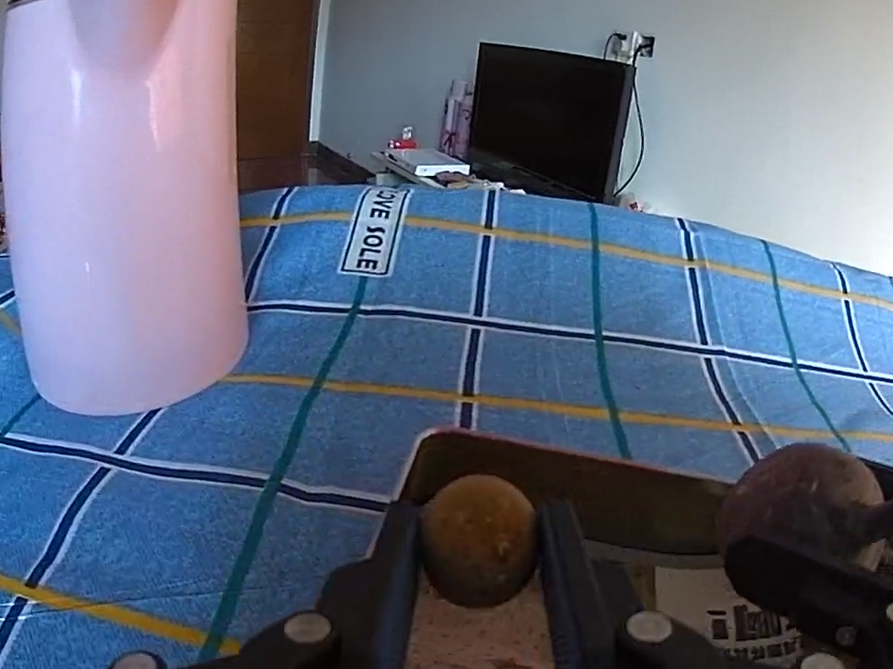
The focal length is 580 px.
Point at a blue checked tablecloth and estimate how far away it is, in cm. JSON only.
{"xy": [683, 331], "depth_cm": 37.7}
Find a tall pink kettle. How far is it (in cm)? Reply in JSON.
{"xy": [124, 183], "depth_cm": 20.4}
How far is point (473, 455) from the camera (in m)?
0.204
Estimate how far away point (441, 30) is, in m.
2.418
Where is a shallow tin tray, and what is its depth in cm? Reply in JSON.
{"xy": [569, 474], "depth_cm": 20.1}
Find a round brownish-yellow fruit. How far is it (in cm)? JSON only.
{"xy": [478, 552], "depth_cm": 10.5}
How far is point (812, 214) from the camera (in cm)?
122.0
